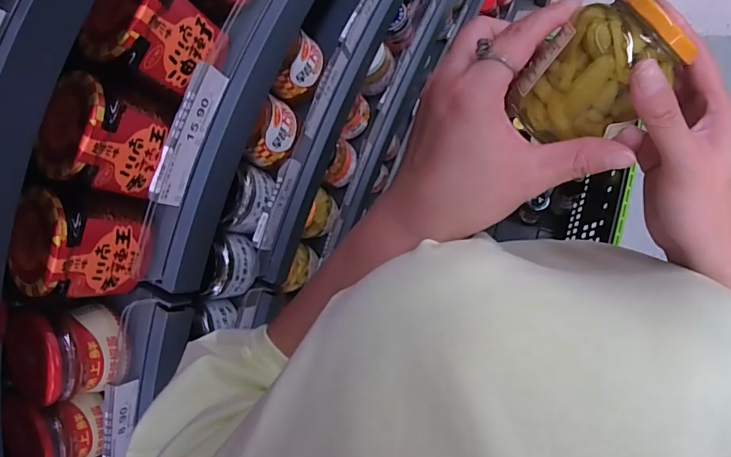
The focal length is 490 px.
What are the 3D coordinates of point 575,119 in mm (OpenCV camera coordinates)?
(103, -57, 223)

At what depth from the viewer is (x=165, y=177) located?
12.64 inches

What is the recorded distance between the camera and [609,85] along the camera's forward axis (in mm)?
203

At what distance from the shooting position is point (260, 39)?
34.9 centimetres

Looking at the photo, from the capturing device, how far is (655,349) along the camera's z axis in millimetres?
159

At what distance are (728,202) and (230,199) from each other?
409 millimetres

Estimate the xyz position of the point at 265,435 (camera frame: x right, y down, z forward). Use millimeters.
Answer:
(-44, 80, 180)

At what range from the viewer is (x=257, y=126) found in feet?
1.481

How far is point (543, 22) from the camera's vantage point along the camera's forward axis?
21.7cm

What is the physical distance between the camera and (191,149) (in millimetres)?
343

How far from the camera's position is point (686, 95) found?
0.222m

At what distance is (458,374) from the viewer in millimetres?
169

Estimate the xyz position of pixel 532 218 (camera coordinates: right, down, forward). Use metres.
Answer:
(0.430, -0.027, 1.200)
